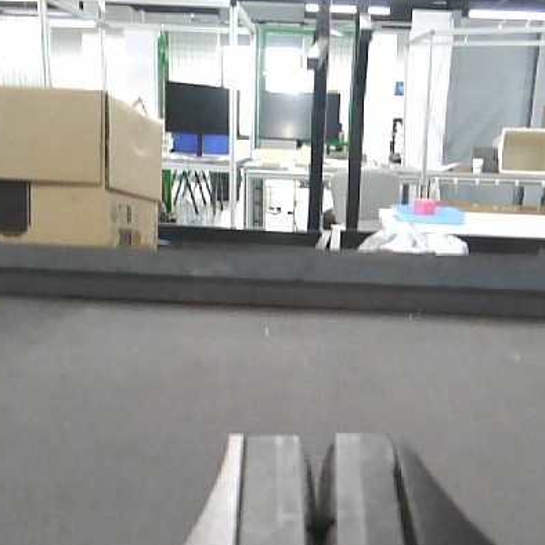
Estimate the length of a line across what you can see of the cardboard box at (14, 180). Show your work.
Physical size ~ 20.9 cm
Edge pixels: (12, 240), (19, 88)
Size in pixels = sqrt((19 - 12)**2 + (240 - 88)**2) = 152 px
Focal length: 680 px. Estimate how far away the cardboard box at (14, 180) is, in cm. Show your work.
Distance = focal length * physical size / size in pixels = 680 * 20.9 / 152 = 93.5 cm
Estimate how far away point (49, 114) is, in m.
0.931
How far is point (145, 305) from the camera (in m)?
0.994
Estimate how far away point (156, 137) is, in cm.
121.2
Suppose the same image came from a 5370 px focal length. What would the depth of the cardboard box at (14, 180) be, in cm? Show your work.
Distance = focal length * physical size / size in pixels = 5370 * 20.9 / 152 = 738.4 cm
